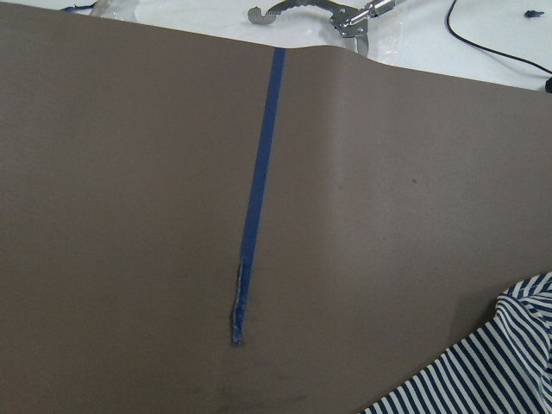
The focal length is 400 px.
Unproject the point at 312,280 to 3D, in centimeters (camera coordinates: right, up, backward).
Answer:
(2.5, -4.9, -27.4)

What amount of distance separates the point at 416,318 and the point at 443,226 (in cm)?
7.5

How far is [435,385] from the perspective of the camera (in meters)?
0.254

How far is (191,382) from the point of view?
0.791ft

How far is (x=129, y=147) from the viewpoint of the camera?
0.303 m

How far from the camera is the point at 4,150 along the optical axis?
0.958 ft

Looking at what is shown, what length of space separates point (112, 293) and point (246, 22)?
0.376 meters

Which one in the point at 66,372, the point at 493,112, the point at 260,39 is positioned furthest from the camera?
the point at 260,39

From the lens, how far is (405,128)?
334 mm

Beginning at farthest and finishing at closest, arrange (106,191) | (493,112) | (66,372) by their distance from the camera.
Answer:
(493,112)
(106,191)
(66,372)

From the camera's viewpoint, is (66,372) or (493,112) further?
(493,112)

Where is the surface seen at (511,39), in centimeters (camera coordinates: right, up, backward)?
(32.0, 23.1, -54.2)

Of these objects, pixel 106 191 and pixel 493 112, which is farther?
pixel 493 112

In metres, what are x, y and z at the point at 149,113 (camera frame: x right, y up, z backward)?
(-0.100, 0.076, -0.316)

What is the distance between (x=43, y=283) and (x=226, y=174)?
141 mm

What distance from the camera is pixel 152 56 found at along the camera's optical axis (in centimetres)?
34.0

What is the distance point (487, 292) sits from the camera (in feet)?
0.935

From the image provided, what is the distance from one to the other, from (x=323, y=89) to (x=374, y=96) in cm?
4.5

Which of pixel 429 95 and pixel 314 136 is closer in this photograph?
pixel 314 136

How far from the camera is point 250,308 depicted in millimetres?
263

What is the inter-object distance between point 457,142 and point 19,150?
341 millimetres

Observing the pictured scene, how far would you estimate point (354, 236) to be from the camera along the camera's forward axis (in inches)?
11.44

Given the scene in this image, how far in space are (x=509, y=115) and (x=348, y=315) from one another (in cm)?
23.4
